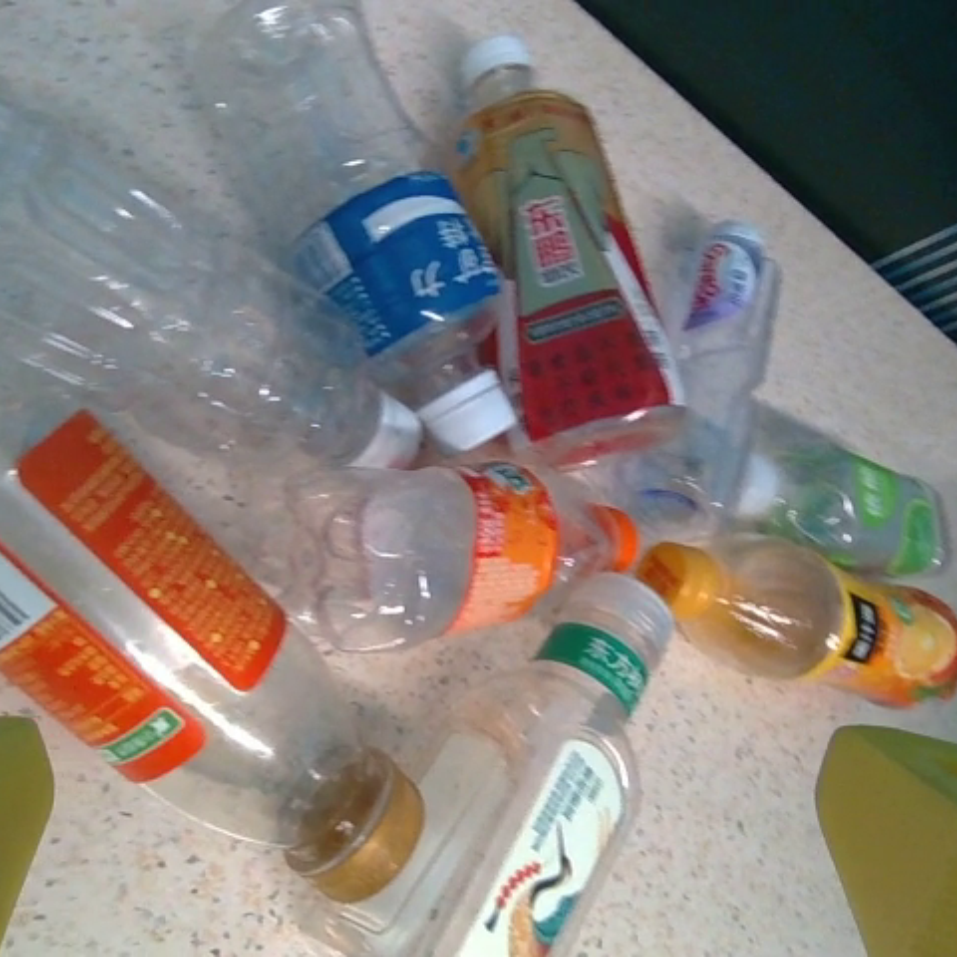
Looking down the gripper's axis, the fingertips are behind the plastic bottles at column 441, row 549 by five inches.
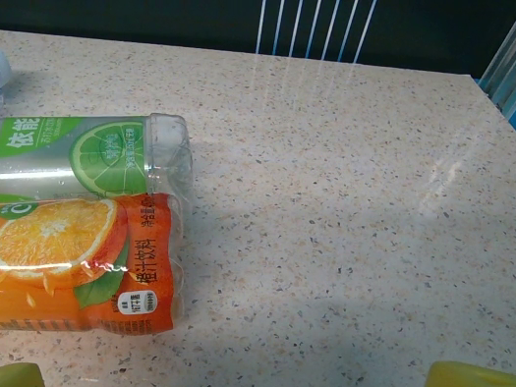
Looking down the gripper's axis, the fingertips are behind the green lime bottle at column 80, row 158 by five inches.
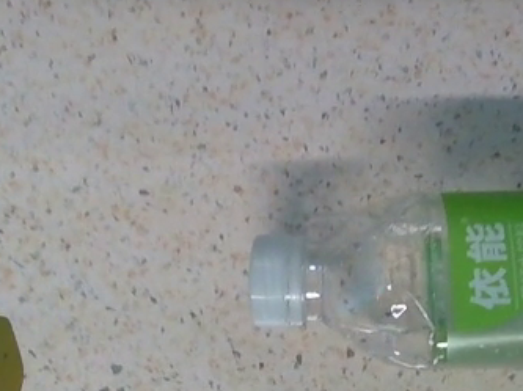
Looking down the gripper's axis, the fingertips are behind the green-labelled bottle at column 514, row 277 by three inches.
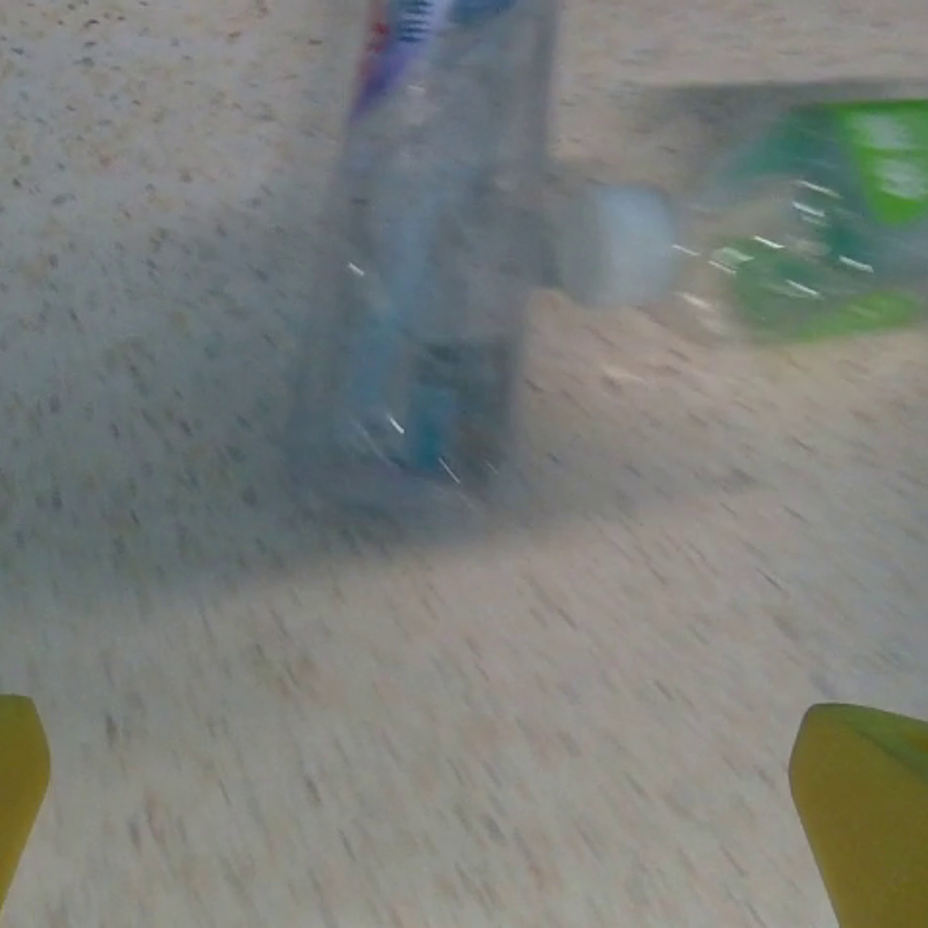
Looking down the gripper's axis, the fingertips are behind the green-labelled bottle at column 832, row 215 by five inches.
